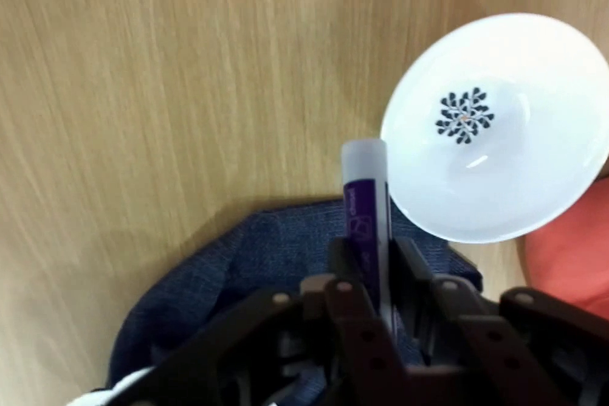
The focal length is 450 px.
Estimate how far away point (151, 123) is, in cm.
34.1
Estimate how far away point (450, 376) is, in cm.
9.4
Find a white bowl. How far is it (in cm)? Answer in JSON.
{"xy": [481, 187], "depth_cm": 33.8}
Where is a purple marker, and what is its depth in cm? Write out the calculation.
Pixel: (364, 152)
Edge pixels: (347, 237), (390, 234)
Span in the image = √((390 − 347)² + (237 − 234)²) = 43 px
Physical span ≈ 1.6 cm
Depth = focal length × physical span ÷ span in the image = 450 × 1.6 ÷ 43 = 16.7 cm
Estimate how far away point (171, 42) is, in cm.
31.5
